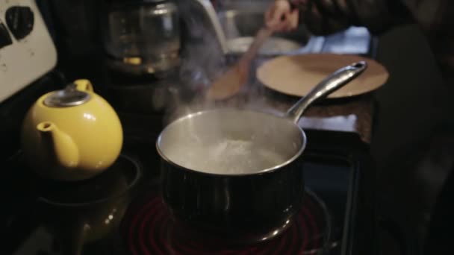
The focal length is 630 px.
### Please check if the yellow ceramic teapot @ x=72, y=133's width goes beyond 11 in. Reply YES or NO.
NO

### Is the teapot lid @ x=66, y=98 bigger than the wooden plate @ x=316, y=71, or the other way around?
wooden plate

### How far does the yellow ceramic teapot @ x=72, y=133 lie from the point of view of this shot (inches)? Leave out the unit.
34.4

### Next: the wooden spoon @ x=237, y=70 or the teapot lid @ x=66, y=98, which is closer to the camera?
teapot lid

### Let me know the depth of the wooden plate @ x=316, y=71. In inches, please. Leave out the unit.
46.7

